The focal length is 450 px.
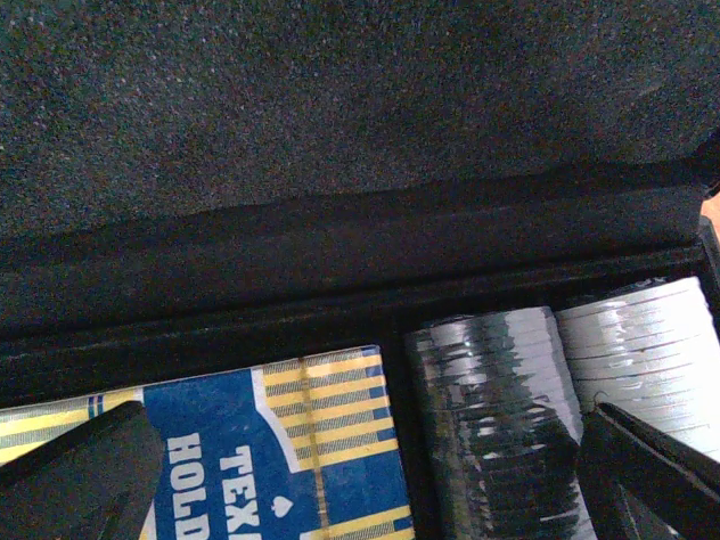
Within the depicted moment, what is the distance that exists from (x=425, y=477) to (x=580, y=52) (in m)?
0.101

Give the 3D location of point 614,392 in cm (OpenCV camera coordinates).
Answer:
(6.2, 3.0, 10.7)

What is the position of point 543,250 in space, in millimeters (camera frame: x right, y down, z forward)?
(49, -5, 118)

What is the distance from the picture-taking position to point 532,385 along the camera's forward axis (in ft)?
0.335

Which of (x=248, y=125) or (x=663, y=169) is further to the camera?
(x=663, y=169)

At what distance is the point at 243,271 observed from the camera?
0.103 m

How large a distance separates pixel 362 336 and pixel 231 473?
0.043m

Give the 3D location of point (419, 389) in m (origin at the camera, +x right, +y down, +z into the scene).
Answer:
(0.015, 0.029, 0.110)

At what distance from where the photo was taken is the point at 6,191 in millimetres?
86

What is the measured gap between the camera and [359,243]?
107 millimetres

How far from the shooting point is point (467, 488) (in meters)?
0.100

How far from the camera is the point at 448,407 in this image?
0.340 feet

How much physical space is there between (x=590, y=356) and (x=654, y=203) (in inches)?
1.86

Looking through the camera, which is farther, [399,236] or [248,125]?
[399,236]

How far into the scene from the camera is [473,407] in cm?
10.1

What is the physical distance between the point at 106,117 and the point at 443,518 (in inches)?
4.37

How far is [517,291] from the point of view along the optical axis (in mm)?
113

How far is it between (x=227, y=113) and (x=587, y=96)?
7.8 centimetres

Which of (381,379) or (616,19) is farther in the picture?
(381,379)

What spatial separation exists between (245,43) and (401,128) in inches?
1.44

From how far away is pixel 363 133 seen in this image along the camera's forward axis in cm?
9.5
